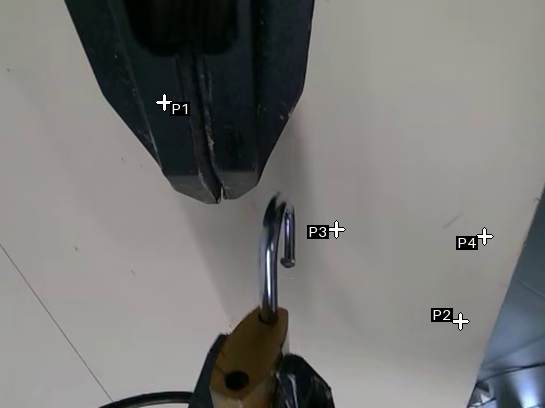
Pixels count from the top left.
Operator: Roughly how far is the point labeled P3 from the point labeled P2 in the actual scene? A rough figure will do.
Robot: 12 cm
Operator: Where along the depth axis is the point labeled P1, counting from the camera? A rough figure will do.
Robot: 6 cm
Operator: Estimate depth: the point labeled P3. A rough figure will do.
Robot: 27 cm
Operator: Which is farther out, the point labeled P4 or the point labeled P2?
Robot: the point labeled P2
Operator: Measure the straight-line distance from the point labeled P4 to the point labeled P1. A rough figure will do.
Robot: 23 cm
